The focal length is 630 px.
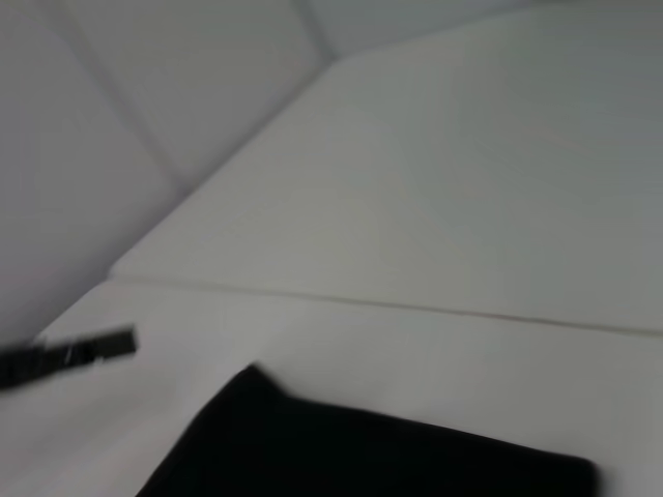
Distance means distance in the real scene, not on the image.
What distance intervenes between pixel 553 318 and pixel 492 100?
1.193 ft

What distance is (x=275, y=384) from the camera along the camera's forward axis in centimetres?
46.8

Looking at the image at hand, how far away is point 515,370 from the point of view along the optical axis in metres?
0.380

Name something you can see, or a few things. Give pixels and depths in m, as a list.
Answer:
- wall (94, 155): 0.825 m

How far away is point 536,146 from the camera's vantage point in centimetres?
57.9

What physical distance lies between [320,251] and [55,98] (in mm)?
425

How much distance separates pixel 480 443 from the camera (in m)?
0.344

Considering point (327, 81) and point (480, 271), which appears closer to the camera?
point (480, 271)

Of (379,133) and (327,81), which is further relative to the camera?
(327,81)

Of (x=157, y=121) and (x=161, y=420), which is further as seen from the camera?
(x=157, y=121)

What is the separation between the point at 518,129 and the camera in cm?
62.0

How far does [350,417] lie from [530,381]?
11.6cm

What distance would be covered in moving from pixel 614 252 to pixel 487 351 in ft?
0.370

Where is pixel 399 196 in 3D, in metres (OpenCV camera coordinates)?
(0.061, -0.054, 0.621)

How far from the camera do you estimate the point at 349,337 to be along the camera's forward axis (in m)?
0.476

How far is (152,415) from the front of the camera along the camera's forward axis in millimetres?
504

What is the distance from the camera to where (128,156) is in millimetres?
857

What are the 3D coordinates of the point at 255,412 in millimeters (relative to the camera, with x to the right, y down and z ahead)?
(-59, 117, 452)
